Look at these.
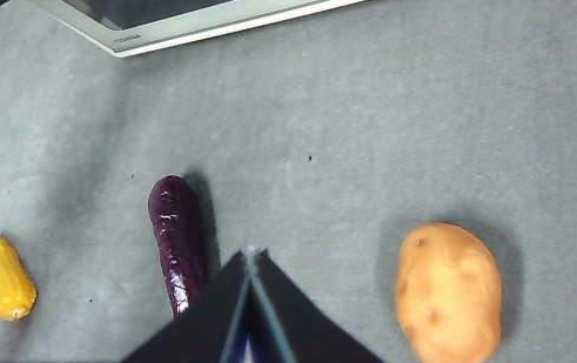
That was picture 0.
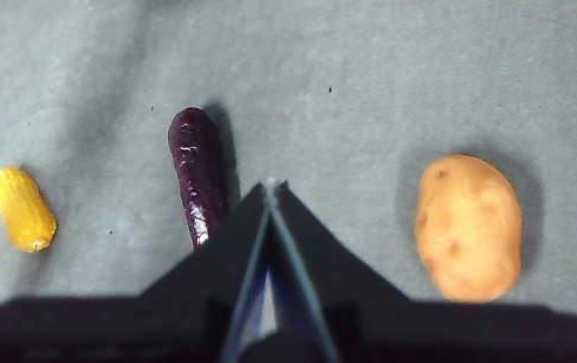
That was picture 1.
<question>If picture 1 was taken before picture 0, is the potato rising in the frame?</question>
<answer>No.</answer>
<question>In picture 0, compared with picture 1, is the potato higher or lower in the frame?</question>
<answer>Lower.</answer>
